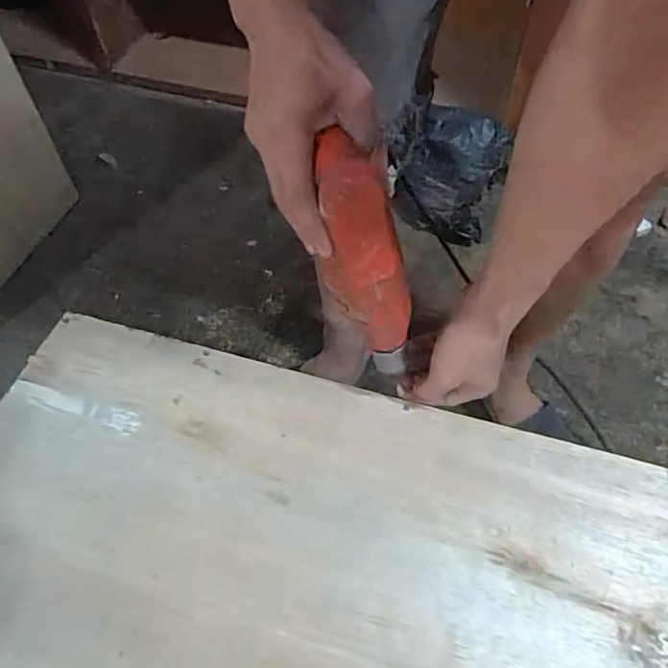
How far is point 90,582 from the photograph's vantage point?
449 mm

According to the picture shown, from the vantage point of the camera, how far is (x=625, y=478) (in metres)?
0.496

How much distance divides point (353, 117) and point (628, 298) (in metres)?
0.822

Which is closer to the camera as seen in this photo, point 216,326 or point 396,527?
point 396,527

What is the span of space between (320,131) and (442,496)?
1.047 feet

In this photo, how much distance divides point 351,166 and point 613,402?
0.711m

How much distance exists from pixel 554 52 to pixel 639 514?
381mm

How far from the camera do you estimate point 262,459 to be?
0.511 metres

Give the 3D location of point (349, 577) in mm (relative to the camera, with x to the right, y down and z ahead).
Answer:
(13, 197, 457)

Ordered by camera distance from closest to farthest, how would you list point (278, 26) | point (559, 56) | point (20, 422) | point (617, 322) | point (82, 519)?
point (559, 56) → point (278, 26) → point (82, 519) → point (20, 422) → point (617, 322)

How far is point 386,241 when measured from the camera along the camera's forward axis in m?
0.394

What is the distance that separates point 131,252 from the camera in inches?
40.86

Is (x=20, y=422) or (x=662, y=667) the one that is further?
(x=20, y=422)

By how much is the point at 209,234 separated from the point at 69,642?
30.94 inches

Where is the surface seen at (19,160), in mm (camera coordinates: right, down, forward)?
(-556, -307, 998)

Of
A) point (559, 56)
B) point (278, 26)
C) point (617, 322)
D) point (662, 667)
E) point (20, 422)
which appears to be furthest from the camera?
point (617, 322)

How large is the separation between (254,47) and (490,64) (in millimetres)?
1260

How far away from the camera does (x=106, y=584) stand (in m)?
0.447

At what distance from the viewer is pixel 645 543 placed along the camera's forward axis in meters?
0.459

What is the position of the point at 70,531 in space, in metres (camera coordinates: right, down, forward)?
(-0.222, 0.166, 0.474)

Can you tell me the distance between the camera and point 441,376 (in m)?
0.474

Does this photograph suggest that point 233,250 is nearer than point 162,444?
No

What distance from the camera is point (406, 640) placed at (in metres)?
0.425
